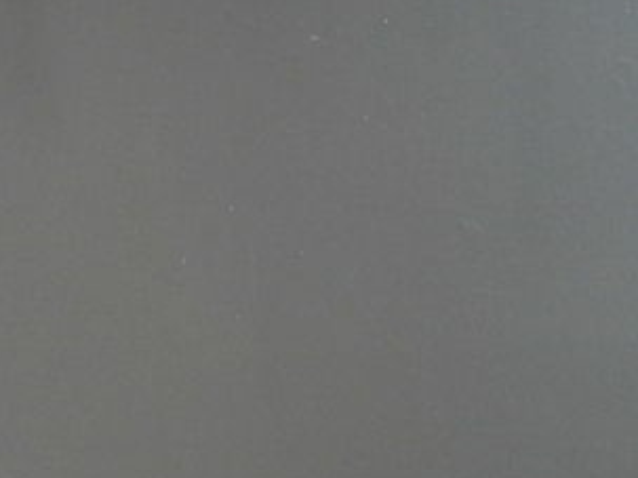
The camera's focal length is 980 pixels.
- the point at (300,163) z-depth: 40.3cm
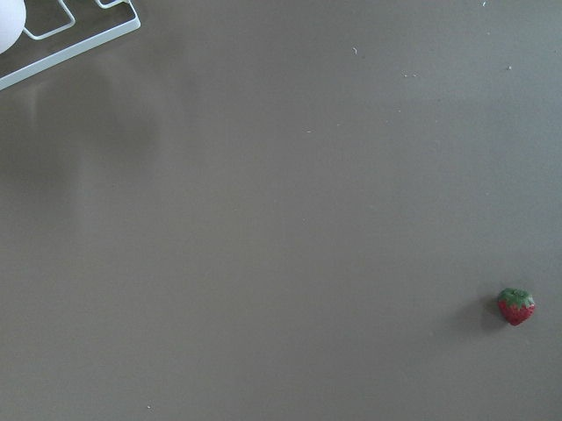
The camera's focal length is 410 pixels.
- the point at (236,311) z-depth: 38.7cm
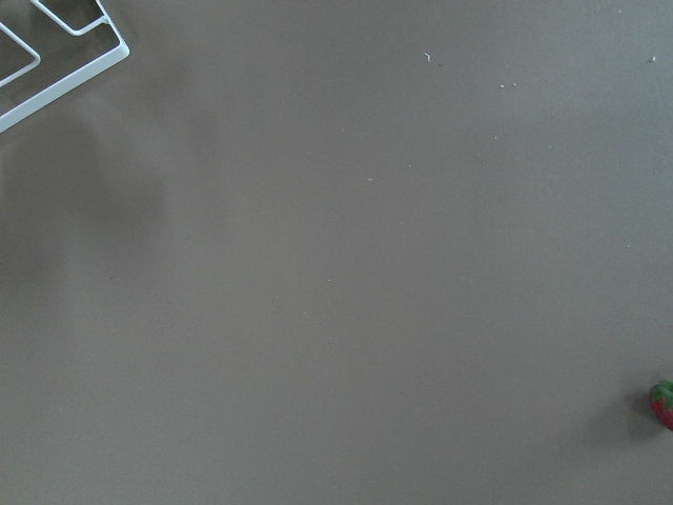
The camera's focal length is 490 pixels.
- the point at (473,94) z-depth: 37.2cm
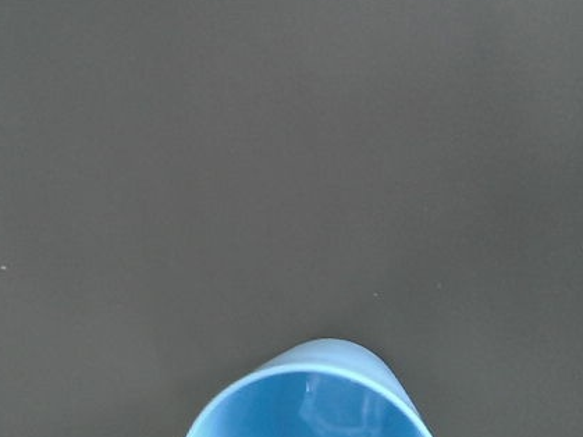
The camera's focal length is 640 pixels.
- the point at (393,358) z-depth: 25.4cm
